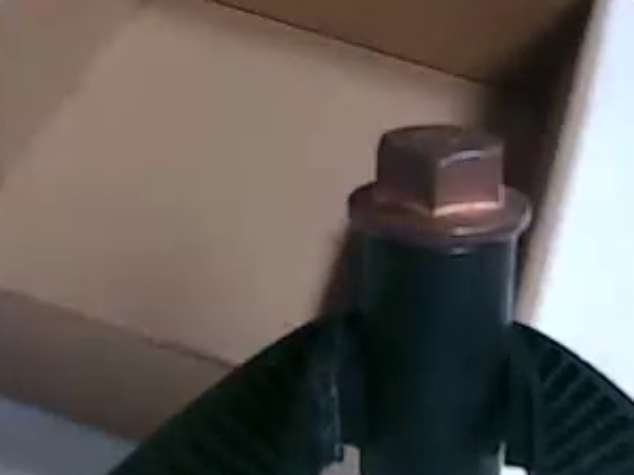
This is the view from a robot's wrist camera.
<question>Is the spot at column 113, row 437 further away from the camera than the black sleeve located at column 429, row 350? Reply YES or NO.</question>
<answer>YES</answer>
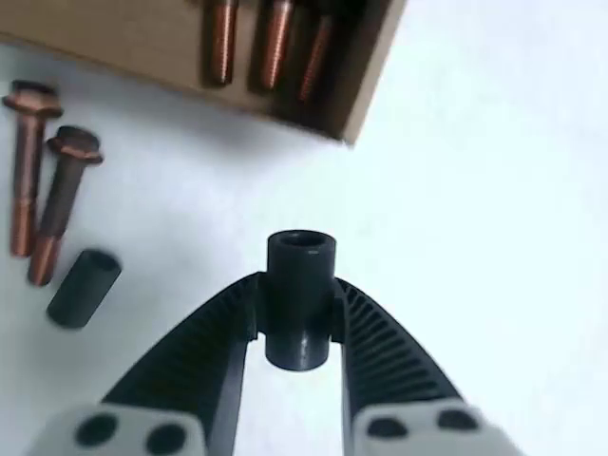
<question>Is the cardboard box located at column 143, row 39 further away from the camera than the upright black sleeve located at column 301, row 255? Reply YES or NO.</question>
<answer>YES</answer>
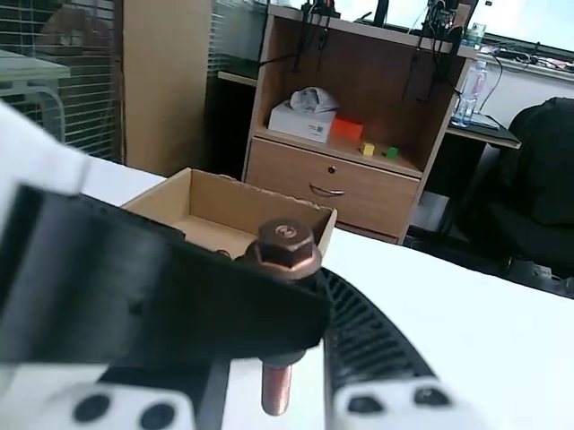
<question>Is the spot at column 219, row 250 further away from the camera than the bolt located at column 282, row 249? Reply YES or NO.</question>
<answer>YES</answer>
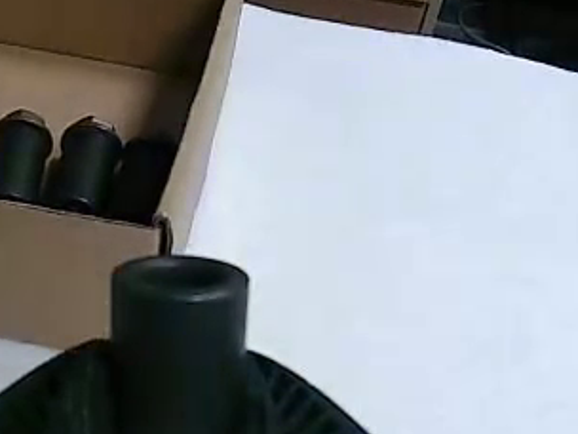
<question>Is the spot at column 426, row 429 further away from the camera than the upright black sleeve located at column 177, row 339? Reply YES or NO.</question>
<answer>YES</answer>
